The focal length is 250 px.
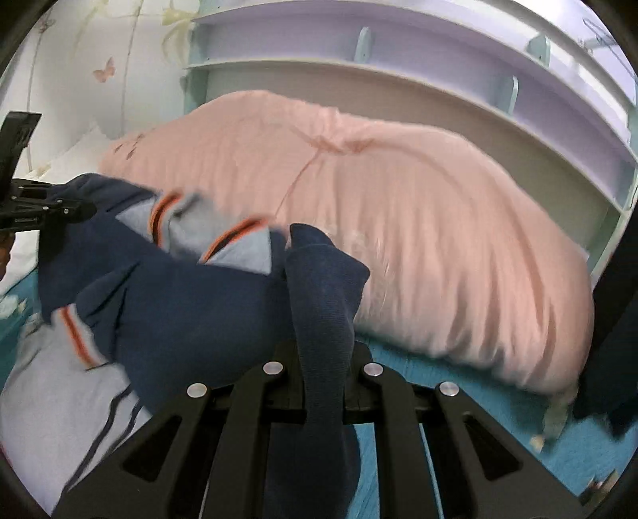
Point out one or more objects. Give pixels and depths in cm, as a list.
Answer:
- large pink pillow [419,240]: 24.3 cm

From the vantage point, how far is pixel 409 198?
0.252 m

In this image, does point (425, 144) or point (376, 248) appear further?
point (425, 144)

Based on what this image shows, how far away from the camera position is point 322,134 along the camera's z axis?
1.223 ft

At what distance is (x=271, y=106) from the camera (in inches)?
17.55

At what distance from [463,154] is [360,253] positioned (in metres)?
0.236

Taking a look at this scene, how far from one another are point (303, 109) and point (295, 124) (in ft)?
0.429

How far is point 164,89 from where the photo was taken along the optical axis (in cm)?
68.6

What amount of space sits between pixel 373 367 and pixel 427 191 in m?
0.232

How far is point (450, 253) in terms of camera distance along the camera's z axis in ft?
0.767

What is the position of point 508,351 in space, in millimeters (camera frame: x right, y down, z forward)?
(245, 115, 232)

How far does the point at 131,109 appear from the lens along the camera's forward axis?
0.601 meters

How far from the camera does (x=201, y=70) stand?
76.9 cm

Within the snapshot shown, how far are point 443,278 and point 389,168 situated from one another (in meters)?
0.142

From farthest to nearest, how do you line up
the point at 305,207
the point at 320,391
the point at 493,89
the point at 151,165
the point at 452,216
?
the point at 493,89, the point at 151,165, the point at 305,207, the point at 452,216, the point at 320,391

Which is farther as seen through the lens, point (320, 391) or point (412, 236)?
point (412, 236)

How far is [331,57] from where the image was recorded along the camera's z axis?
616 mm

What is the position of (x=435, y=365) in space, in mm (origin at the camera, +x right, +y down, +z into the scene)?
(165, 145, 296)
